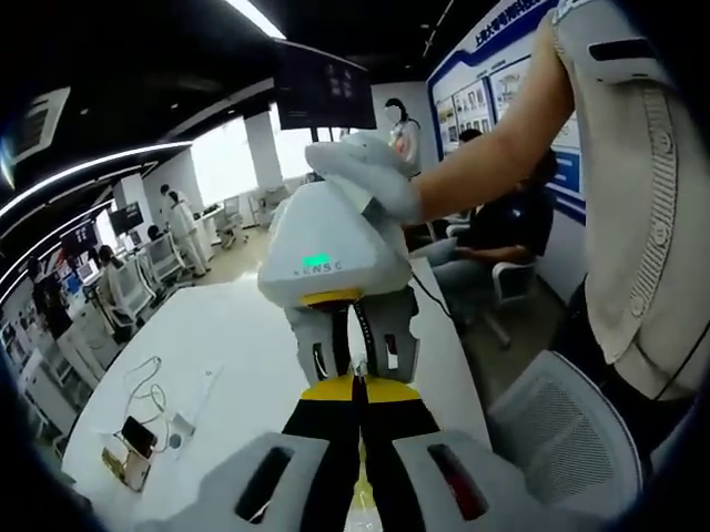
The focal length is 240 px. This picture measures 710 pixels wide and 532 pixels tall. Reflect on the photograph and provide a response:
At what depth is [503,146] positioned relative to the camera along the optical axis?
0.20m

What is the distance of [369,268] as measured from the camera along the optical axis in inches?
3.40

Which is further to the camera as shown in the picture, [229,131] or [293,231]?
[229,131]

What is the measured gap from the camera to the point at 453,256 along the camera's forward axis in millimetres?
1184

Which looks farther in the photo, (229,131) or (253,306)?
(229,131)

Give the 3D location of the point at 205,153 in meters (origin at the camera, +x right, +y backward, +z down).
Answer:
(-3.608, -4.164, -2.639)

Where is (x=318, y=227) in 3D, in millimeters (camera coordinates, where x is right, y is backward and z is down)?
(-16, -91, -15)

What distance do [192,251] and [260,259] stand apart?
112.5 cm

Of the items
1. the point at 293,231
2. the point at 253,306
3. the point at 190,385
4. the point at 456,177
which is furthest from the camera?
the point at 253,306

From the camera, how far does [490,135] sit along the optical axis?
0.21m

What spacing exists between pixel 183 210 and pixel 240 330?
315.6 cm

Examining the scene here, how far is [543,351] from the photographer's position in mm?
236

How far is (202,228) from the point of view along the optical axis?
11.368 feet

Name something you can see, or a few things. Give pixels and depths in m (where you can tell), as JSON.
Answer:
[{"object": "white table", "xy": [244, 333], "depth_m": 0.600}, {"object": "white mesh chair", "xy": [566, 427]}, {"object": "seated person", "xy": [499, 222], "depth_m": 1.010}]

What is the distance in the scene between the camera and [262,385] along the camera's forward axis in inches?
16.92

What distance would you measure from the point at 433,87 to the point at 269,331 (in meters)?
4.62

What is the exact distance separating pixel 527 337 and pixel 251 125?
219.88 inches

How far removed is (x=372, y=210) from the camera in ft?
0.32
